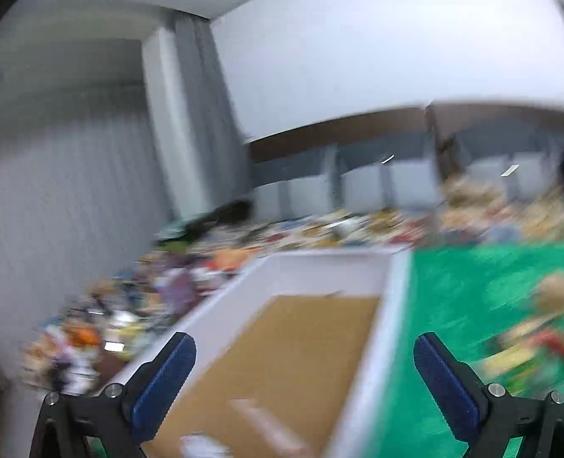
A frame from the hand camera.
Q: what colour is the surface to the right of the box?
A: bright green
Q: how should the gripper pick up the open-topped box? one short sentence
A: Pinch one of its upright side walls near the rim and lift slowly so the items inside don't tip out.
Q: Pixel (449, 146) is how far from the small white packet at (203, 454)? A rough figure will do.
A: ~64 inches.
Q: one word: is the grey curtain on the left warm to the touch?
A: Unknown
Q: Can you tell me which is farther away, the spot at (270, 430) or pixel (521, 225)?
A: Pixel (521, 225).
